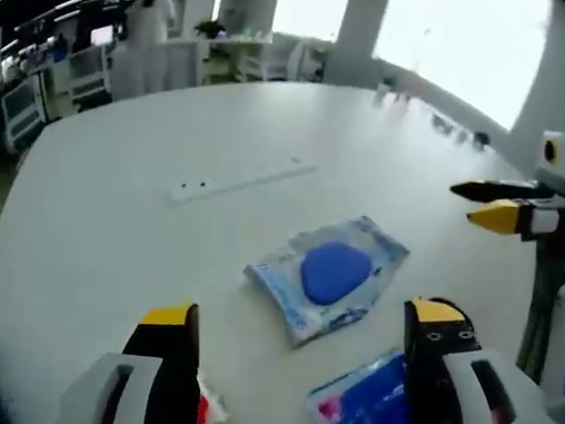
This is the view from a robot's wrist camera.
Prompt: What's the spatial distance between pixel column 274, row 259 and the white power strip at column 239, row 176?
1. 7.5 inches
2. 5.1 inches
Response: 1

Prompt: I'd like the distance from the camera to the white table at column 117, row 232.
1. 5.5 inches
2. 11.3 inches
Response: 2

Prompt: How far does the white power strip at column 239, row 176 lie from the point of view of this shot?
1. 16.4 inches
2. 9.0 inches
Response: 1

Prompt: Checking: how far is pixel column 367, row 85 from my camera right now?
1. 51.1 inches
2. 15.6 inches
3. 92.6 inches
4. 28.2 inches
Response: 3

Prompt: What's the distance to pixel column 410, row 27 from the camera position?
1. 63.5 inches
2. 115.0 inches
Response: 1

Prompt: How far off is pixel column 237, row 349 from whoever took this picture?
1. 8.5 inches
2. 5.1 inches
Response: 1

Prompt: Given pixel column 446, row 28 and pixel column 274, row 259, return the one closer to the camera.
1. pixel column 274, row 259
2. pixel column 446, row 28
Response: 1

